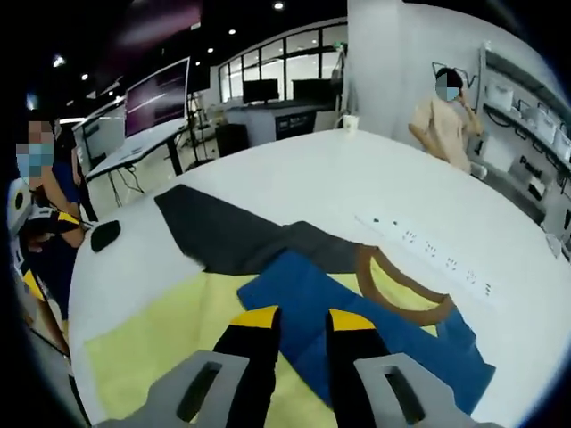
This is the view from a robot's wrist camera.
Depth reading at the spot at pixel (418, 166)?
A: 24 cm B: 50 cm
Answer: B
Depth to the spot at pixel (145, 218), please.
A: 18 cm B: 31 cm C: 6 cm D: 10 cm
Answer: B
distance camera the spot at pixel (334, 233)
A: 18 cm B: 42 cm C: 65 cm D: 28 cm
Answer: D
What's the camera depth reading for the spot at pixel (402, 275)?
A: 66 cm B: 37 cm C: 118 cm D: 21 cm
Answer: D
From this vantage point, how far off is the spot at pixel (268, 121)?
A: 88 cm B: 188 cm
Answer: B
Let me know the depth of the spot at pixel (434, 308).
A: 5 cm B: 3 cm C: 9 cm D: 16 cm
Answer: D
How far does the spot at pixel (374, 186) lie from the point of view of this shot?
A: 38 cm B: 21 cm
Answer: A
